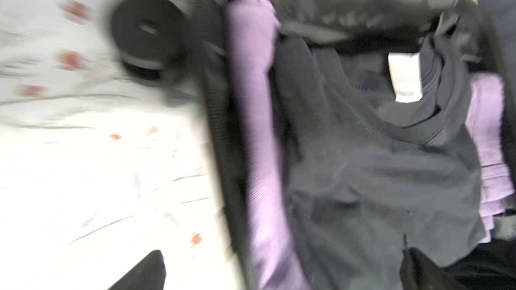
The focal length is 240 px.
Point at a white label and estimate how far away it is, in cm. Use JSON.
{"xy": [403, 63], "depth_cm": 24.7}
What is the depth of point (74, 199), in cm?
18.1
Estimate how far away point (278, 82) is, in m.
0.18
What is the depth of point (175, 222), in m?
0.21
